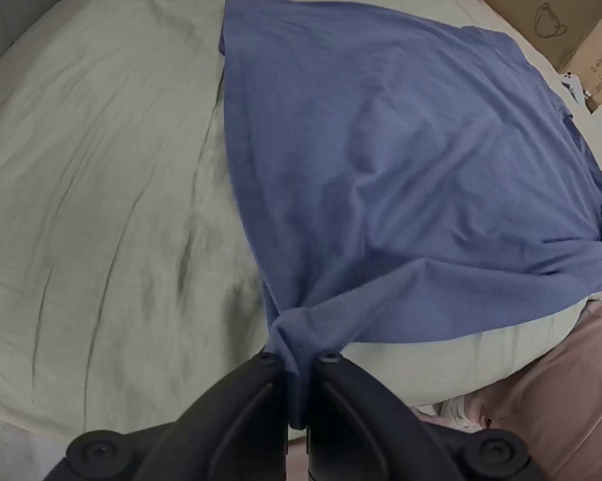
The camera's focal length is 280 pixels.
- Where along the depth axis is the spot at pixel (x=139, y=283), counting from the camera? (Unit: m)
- 0.154 m
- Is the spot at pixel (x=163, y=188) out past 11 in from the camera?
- Nope
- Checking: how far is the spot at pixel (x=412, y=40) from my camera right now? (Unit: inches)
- 12.4 in
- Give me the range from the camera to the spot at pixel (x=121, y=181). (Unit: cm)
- 17.8 cm
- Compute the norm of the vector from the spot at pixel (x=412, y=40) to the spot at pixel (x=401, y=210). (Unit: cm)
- 30.9 cm
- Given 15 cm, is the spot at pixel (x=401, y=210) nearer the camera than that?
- Nope
